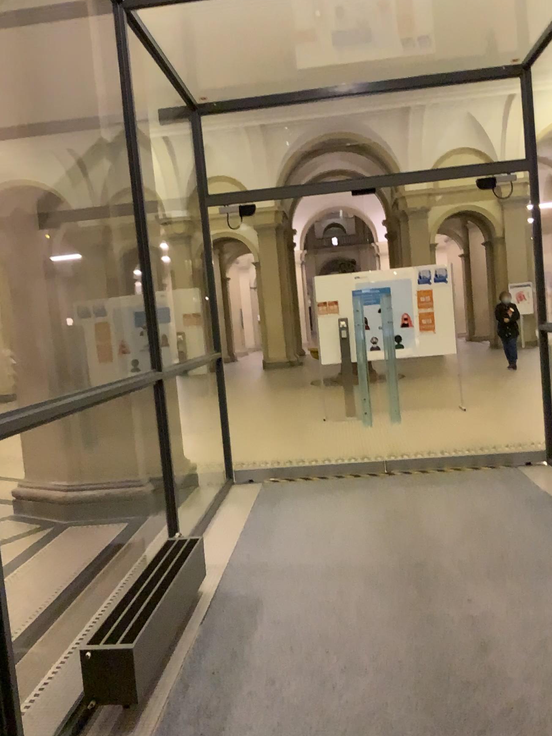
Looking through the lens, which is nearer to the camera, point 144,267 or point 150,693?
point 150,693

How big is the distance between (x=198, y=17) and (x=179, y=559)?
10.2 feet

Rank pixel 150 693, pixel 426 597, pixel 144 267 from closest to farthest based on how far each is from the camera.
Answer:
pixel 150 693 < pixel 426 597 < pixel 144 267

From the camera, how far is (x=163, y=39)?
420 centimetres

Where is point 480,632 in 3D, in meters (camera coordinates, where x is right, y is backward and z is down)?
(0.85, -2.83, 1.10)

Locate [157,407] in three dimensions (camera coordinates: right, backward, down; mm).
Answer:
(-660, -3751, 219)

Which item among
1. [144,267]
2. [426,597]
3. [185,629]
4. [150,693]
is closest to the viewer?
[150,693]

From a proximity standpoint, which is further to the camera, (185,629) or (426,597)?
(426,597)

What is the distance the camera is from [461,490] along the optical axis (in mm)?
4897

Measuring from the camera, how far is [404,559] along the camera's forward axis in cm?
371

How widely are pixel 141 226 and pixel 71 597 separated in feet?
6.66

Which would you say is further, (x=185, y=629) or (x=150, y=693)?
(x=185, y=629)

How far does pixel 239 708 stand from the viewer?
2420 millimetres

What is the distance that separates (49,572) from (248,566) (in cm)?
124

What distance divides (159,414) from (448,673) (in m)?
2.01

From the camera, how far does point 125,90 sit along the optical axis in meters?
3.79

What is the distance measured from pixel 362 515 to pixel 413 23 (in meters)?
3.22

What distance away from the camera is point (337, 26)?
431cm

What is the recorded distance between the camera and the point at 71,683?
8.57ft

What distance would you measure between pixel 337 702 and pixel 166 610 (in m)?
0.95

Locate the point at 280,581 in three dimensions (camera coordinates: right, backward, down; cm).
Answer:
(2, -355, 112)

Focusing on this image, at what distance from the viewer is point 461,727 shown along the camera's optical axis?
2.20 meters

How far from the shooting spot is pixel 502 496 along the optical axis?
182 inches
